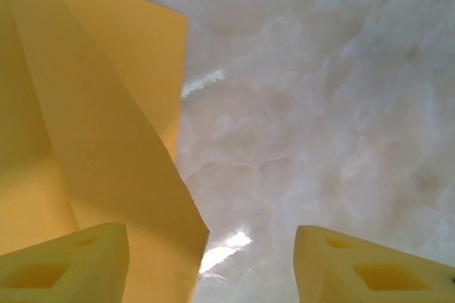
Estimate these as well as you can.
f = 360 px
**Question:** Need the vertical delta between the gripper's pointing axis and the paper seen at (35, 118) in gripper coordinates. Use m. Tell me briefly.
**Answer:** Jog 0.010 m up.

**Question:** Would a move to the left bring the gripper in line with the paper seen at (35, 118)?
**Answer:** yes

**Question:** How much more forward travel do the fingers need to be level with the paper seen at (35, 118)? Use m. Tell me briefly.
**Answer:** That'd be 0.051 m.

